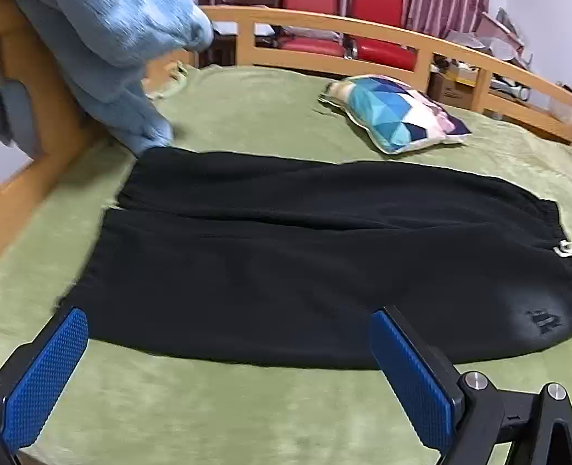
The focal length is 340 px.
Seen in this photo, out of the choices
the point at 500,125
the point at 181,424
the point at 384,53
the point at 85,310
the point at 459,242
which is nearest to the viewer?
the point at 181,424

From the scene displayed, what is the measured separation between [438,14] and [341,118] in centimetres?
203.0

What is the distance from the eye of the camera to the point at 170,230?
457 mm

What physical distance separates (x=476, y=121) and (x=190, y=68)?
1073 mm

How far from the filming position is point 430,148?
83.7 centimetres

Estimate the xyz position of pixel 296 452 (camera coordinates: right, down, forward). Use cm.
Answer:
(1.8, 20.6, 27.1)

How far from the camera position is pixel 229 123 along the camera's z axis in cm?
79.5

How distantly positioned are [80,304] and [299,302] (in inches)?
10.20

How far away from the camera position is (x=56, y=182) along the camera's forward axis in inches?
20.45

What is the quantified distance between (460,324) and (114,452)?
1.407 feet

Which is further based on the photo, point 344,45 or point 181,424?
point 344,45

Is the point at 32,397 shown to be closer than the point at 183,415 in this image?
Yes

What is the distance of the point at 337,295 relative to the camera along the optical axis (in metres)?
0.418

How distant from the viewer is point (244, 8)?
974mm

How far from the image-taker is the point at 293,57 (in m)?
1.094

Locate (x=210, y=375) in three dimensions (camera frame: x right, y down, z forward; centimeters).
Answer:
(-7.2, 14.7, 32.1)

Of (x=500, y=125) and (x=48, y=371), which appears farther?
(x=500, y=125)

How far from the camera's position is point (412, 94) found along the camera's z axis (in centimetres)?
86.5

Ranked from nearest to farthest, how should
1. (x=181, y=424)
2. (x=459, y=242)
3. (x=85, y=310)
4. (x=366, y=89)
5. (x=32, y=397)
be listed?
(x=32, y=397), (x=181, y=424), (x=85, y=310), (x=459, y=242), (x=366, y=89)

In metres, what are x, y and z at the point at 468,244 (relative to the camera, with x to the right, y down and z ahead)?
(0.287, 0.022, 0.475)

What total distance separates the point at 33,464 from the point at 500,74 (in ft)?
5.274

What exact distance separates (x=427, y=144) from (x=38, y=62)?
34.43 inches

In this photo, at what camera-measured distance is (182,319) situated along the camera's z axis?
35.9 centimetres
